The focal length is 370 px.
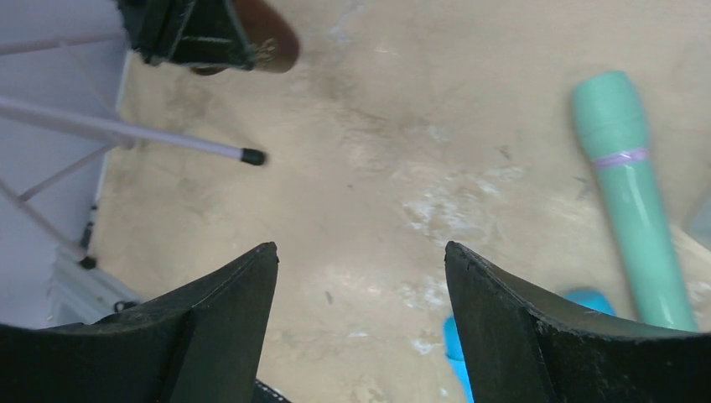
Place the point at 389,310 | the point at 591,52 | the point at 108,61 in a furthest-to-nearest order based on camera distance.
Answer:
the point at 108,61 → the point at 389,310 → the point at 591,52

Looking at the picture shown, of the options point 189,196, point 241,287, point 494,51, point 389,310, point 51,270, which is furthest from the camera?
point 51,270

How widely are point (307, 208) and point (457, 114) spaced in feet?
0.627

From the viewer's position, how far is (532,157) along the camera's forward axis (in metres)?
0.321

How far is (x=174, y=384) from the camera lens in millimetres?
72

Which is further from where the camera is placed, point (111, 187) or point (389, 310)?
point (111, 187)

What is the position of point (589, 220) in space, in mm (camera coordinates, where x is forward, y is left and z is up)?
(304, -191, -12)

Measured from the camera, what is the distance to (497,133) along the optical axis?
333 mm

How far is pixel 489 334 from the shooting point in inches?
4.01

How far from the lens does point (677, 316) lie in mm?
256

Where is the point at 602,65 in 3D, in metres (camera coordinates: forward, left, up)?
(0.299, -0.200, 0.117)

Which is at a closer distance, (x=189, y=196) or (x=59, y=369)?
(x=59, y=369)

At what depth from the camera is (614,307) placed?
297 millimetres

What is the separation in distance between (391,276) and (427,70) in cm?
21.0

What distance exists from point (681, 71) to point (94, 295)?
0.775m

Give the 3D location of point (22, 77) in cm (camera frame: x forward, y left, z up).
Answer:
(50.0, 47.2, 17.9)

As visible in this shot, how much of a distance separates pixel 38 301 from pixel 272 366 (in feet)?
1.579

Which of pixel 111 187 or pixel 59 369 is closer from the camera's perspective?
pixel 59 369

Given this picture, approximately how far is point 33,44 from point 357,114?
0.444 metres

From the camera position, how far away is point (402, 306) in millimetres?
372

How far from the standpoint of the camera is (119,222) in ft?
1.830

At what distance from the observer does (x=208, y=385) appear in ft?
0.288

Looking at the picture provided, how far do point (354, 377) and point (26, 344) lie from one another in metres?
0.392
